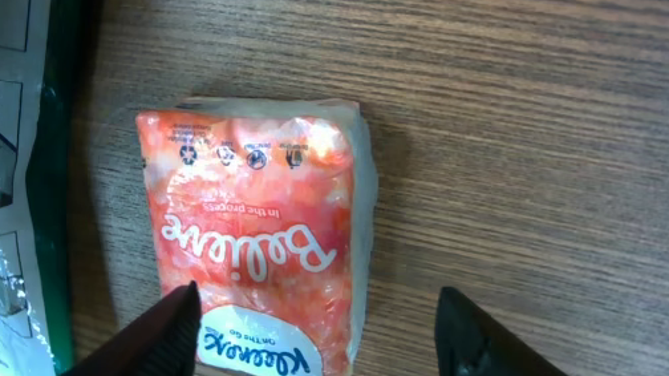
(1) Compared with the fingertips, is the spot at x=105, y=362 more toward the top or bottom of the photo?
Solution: Bottom.
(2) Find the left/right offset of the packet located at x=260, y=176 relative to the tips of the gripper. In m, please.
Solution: 0.012 m left.
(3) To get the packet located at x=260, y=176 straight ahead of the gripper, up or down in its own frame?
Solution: Up.
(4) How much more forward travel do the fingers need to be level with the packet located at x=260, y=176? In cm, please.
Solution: 1.3 cm.
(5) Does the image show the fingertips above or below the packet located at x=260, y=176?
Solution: Below.
